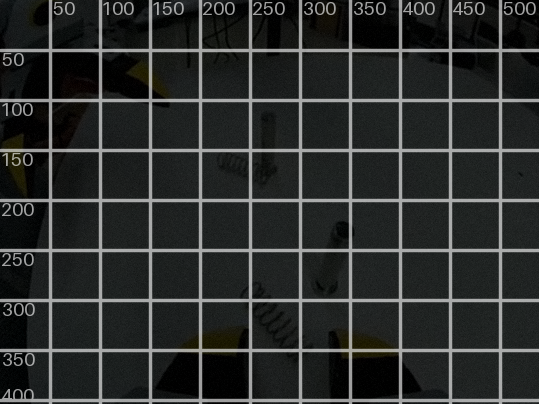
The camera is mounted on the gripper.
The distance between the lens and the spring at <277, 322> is fifteen centimetres.
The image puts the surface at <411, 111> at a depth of thirty-six centimetres.
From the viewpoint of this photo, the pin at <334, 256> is thirteen centimetres away.
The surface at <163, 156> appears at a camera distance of twenty-seven centimetres.
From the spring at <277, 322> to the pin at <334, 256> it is six centimetres.
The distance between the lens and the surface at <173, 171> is twenty-five centimetres.
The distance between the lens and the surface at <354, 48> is three hundred eighty-three centimetres.
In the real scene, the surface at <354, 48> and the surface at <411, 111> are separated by four hundred forty centimetres, point to point.
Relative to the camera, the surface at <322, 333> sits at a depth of fourteen centimetres.
